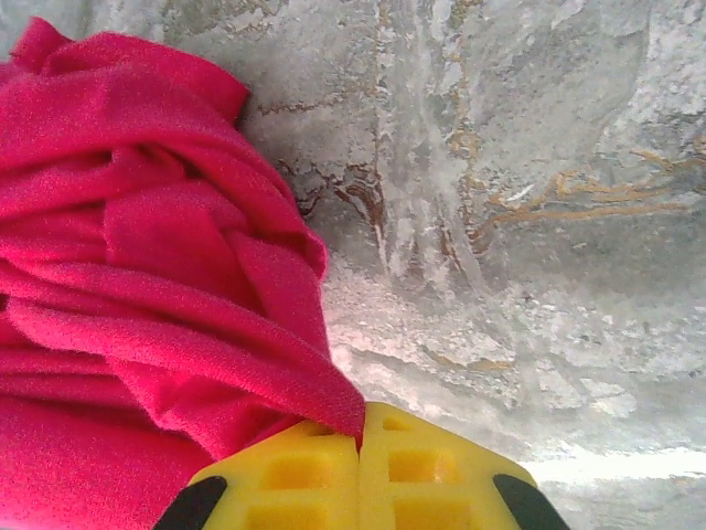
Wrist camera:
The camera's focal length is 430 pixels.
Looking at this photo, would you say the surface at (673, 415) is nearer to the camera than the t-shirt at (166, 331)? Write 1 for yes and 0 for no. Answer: 0
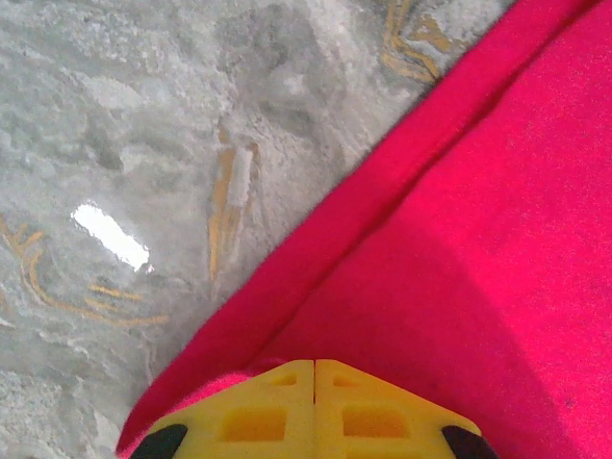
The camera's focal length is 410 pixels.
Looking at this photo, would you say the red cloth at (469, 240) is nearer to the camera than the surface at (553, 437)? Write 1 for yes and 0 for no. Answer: 1
